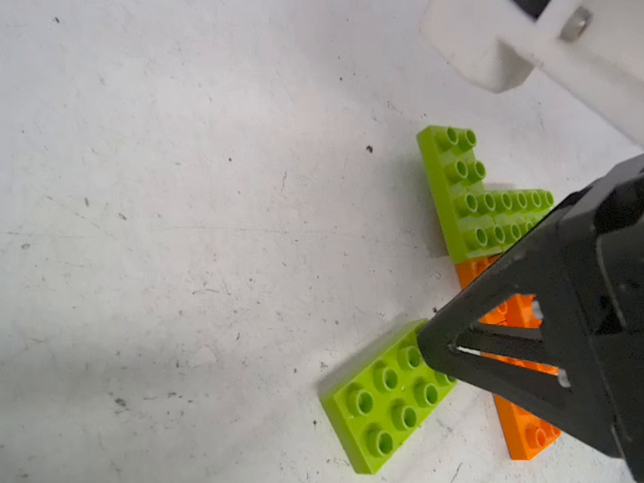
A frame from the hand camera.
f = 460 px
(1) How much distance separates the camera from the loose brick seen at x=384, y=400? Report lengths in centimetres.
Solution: 16.9cm from the camera.
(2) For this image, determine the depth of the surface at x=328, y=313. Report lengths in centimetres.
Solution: 17.9cm or so.
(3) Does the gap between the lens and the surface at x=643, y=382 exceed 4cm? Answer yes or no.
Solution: yes
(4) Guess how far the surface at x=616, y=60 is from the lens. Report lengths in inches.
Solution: That's 4.6in.
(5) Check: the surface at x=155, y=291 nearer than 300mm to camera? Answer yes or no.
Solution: yes
